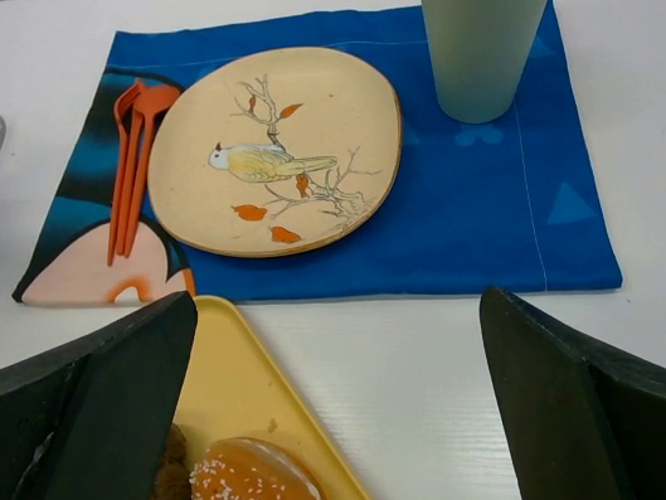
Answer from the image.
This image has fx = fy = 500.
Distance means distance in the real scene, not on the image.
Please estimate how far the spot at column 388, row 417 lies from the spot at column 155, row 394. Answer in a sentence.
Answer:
Measured point to point, the spot at column 388, row 417 and the spot at column 155, row 394 are 0.197 meters apart.
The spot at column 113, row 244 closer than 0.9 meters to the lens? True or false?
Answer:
True.
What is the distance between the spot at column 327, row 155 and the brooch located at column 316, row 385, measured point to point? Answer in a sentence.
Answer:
No brooch in view, so I can't say.
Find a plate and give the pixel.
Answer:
column 277, row 146
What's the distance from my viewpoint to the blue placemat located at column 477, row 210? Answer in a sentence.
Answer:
The estimated depth of the blue placemat located at column 477, row 210 from the camera is 0.342 meters.
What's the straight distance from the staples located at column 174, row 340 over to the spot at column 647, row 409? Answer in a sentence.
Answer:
I can't spot any staples.
